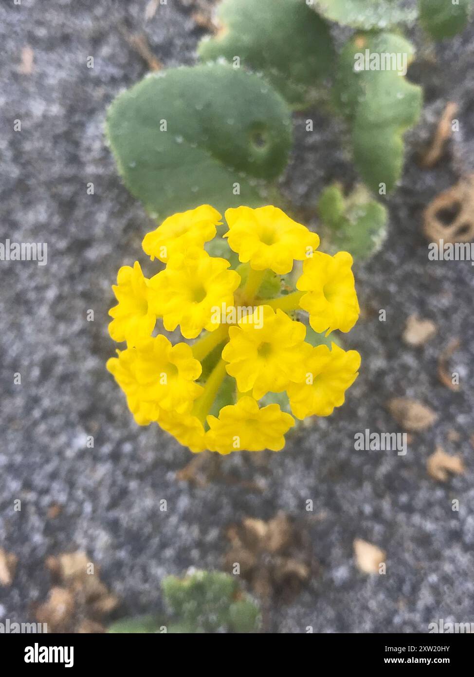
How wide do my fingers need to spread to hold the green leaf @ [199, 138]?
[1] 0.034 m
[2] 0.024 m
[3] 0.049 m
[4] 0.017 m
[1] 0.034 m
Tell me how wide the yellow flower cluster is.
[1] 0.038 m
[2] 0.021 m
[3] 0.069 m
[1] 0.038 m
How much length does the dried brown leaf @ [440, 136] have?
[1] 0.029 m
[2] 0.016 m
[2] 0.016 m
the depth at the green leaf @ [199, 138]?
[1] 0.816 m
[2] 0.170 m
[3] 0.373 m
[2] 0.170 m
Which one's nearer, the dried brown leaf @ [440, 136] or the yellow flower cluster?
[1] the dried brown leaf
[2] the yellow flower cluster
[2] the yellow flower cluster
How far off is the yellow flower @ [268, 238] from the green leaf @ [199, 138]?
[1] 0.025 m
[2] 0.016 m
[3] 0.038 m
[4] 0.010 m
[3] 0.038 m
